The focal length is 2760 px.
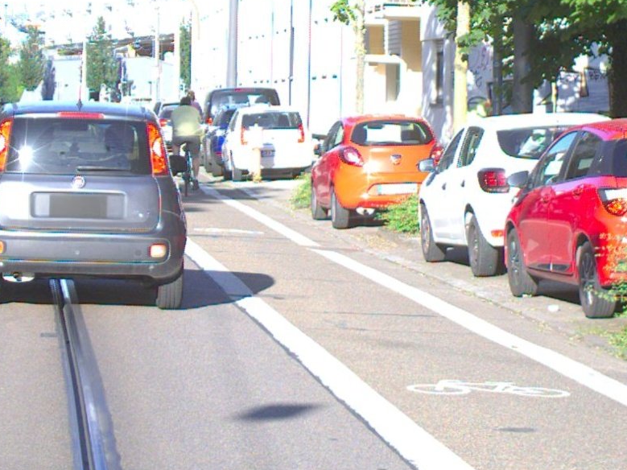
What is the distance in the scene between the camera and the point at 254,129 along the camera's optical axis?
179 feet

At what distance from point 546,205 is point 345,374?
7676mm

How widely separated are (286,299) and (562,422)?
26.7ft

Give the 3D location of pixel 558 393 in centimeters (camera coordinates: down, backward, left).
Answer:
(87, -1530, -135)

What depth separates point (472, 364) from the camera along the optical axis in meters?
16.9

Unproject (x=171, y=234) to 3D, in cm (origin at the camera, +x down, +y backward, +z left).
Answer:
(0, -1942, 101)

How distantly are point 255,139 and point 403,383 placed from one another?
39.0 m

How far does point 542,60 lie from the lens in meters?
42.6

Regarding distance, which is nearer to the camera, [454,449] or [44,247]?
[454,449]

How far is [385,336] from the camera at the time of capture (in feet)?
61.4

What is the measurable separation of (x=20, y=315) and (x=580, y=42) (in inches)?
962

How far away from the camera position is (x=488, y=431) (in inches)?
527

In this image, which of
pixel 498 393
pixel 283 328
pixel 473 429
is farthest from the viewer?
pixel 283 328

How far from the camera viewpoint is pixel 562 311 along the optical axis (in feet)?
71.2

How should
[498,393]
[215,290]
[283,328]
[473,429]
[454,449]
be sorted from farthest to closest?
[215,290], [283,328], [498,393], [473,429], [454,449]

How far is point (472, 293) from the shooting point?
78.4ft

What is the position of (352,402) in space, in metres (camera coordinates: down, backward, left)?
(0.86, -14.39, -0.21)

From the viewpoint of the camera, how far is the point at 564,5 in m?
37.5

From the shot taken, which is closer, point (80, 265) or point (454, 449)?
point (454, 449)

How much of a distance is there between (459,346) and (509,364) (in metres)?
1.30

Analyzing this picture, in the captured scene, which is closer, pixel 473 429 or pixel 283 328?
pixel 473 429

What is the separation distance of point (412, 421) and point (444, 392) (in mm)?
1631

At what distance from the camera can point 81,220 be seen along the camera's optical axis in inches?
760
